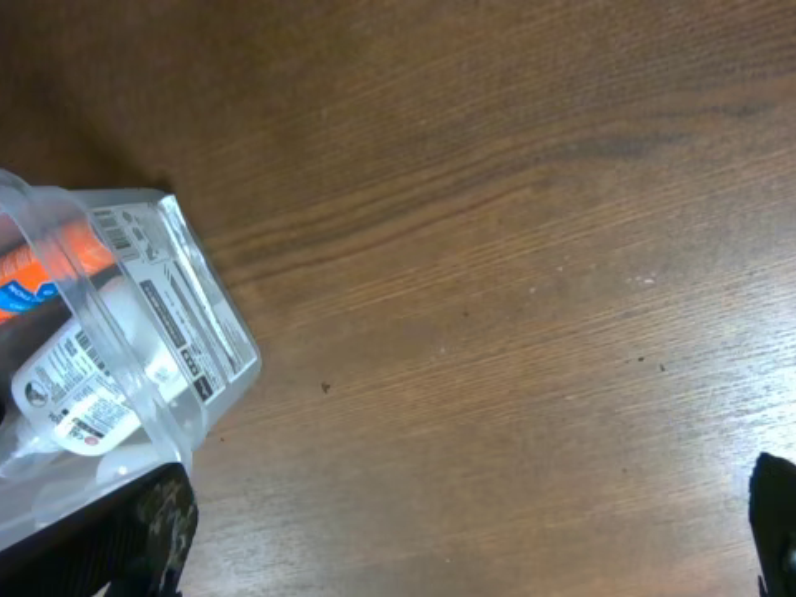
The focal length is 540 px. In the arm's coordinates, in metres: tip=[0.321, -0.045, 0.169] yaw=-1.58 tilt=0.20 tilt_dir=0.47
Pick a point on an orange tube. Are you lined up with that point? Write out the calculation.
Orange tube: at (9, 287)
Spot straight below the gripper: (487, 278)
Error right in the picture ≈ -0.232 m
Error up in the picture ≈ -0.004 m
Picture right, in the arm's axes = (cos(yaw), sin(yaw)) = (cos(-1.58), sin(-1.58)) = (-0.009, -1.000)
Picture up, in the arm's axes = (-sin(yaw), cos(yaw)) = (1.000, -0.009)
Move = error right × picture right + error up × picture up = -0.232 × (-0.009, -1.000) + (-0.004) × (1.000, -0.009) = (-0.002, 0.232) m
New position = tip + move = (0.321, -0.045) + (-0.002, 0.232) = (0.319, 0.187) m
Distance to move = √((-0.002)² + 0.232²) = 0.232 m
Lined up (within 0.02 m)? 0.232 ≥ 0.02, so no
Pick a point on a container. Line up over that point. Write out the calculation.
Container: at (184, 329)
Spot straight below the gripper: (487, 278)
Error right in the picture ≈ -0.129 m
Error up in the picture ≈ -0.015 m
Picture right, in the arm's axes = (cos(yaw), sin(yaw)) = (cos(-1.58), sin(-1.58)) = (-0.009, -1.000)
Picture up, in the arm's axes = (-sin(yaw), cos(yaw)) = (1.000, -0.009)
Move = error right × picture right + error up × picture up = -0.129 × (-0.009, -1.000) + (-0.015) × (1.000, -0.009) = (-0.014, 0.129) m
New position = tip + move = (0.321, -0.045) + (-0.014, 0.129) = (0.307, 0.084) m
Distance to move = √((-0.014)² + 0.129²) = 0.130 m
Lined up before the move (within 0.02 m)? 0.130 ≥ 0.02, so no
